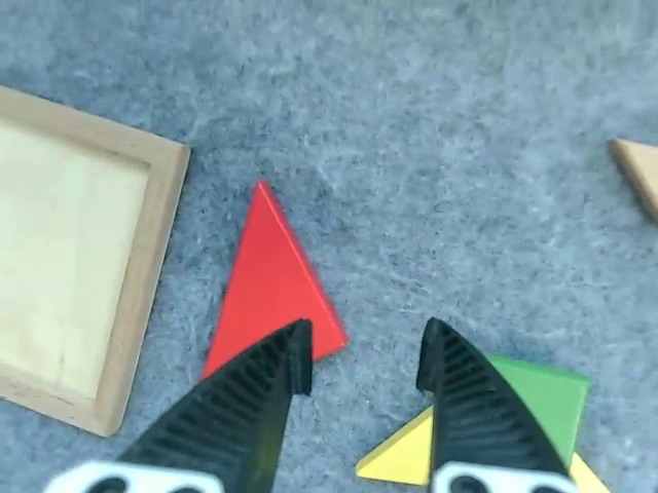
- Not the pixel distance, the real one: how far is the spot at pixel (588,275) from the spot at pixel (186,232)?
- 14.8 cm.
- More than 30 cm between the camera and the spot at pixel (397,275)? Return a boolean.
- False
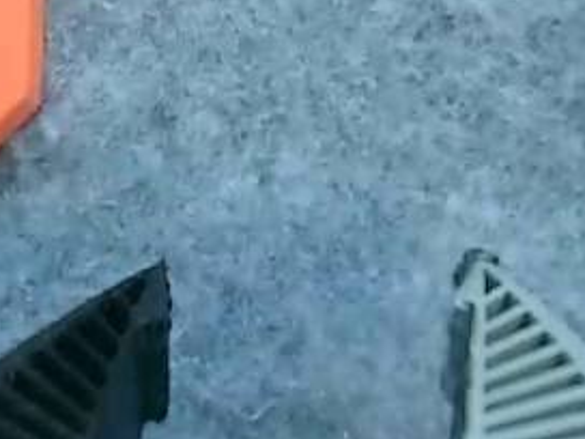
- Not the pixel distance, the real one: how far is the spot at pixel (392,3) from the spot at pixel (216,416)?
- 6.4 cm.
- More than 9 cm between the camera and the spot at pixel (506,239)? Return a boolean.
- True
